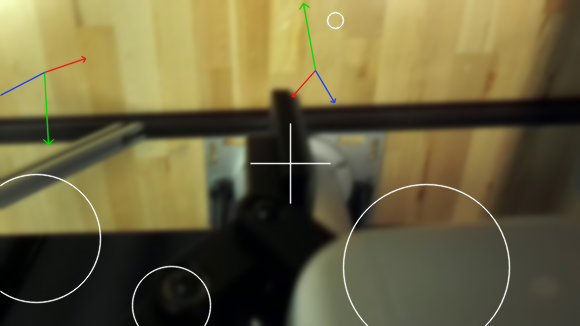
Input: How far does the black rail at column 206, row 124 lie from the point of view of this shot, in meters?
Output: 0.499 metres
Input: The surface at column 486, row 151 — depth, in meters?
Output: 0.565 metres
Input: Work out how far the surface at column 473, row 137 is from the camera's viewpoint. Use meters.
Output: 0.553 metres
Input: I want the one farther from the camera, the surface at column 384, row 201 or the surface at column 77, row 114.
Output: the surface at column 384, row 201
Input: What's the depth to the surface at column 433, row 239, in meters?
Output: 0.079 metres
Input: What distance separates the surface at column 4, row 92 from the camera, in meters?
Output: 0.471 metres
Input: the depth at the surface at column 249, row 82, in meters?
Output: 0.492 metres
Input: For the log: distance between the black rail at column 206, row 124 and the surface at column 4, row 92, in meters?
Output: 0.203 metres
